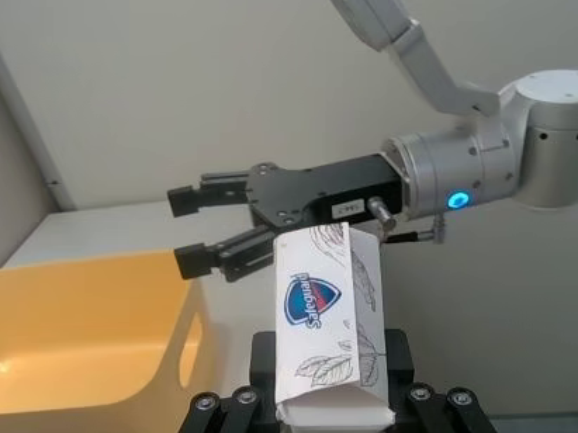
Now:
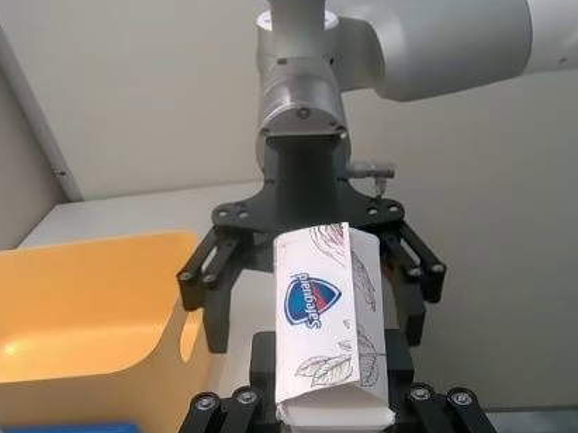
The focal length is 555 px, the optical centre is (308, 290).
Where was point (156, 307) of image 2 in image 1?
[156, 324]
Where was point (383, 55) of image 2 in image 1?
moved
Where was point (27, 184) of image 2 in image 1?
[19, 194]
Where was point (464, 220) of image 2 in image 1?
[464, 229]
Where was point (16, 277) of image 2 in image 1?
[9, 297]
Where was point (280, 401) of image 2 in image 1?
moved
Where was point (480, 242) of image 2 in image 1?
[480, 251]
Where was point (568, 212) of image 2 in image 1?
[569, 222]
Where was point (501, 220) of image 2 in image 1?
[501, 229]
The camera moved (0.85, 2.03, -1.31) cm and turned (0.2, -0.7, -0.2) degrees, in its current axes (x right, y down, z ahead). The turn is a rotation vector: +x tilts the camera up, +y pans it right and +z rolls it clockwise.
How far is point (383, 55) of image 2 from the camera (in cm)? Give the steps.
Same point in image 1: it moved, so can't triangulate
Depth by eye ≈ 37.5 cm
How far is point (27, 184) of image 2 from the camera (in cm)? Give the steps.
Same point in image 1: (19, 194)
Lens distortion: small
Corrected for the turn = (19, 194) rotated by (-0.2, 0.7, 0.2) degrees = (28, 196)
Disparity in y = 196 − 184 = 12 px
Pixels from centre = 196 − 290 = -94 px
Depth = (focal length × move down − pixels from centre × move ahead) / disparity = (555 × 2.03 − (-94) × (-1.31)) / 12 = (1126.65 − 123.14) / 12 = 1003.51 / 12 = 83.6 cm
